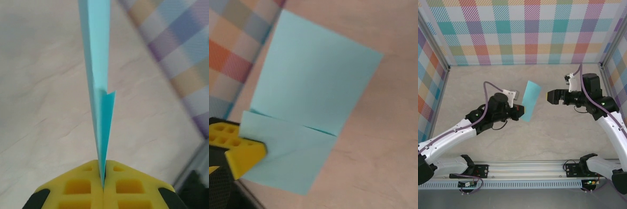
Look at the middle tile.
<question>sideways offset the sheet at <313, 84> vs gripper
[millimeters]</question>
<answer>14 mm to the left.</answer>
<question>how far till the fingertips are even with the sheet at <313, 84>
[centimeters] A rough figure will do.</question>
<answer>11 cm.</answer>
